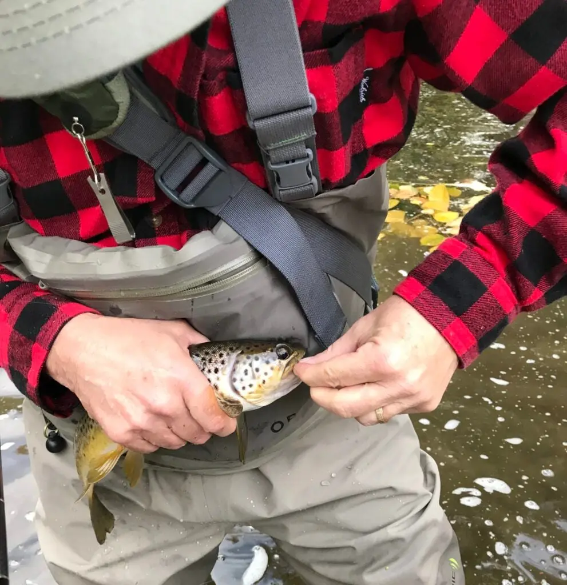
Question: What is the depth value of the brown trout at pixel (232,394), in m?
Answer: That's 0.764 m.

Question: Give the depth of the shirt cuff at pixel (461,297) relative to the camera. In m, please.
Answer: Close to 0.658 m.

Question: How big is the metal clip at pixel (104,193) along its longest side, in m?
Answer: I make the metal clip at pixel (104,193) about 0.103 m.

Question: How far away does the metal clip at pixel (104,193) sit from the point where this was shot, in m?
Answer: It's 0.686 m away.

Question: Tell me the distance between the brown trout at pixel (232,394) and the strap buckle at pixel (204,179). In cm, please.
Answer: roughly 19.5 cm

